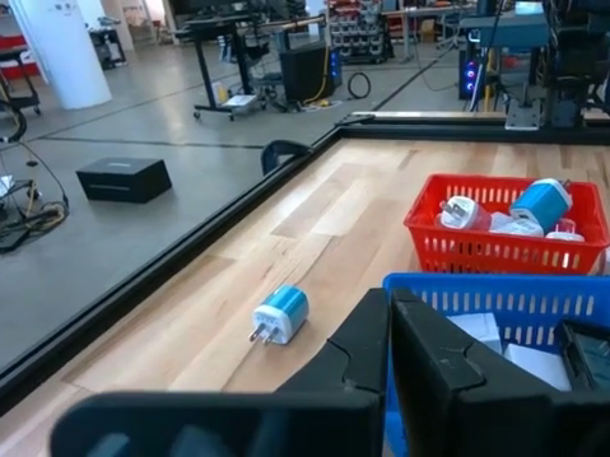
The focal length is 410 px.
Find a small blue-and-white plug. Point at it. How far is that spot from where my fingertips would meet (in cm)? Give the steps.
Where the fingertips would meet: pixel (389, 304), depth ≈ 11.0 cm
Small blue-and-white plug: pixel (279, 315), depth ≈ 30.3 cm
Ahead = object depth - fingertip depth = 30.3 - 11.0 = 19.3 cm
Right of the fingertips ≈ -6.3 cm
Down from the fingertips ≈ 4.2 cm
Distance = sqrt(ahead^2 + right^2 + down^2) = sqrt(19.3^2 + (-6.3)^2 + 4.2^2) = 20.7 cm
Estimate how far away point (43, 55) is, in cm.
449.9
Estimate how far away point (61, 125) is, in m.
4.425
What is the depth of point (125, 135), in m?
3.971
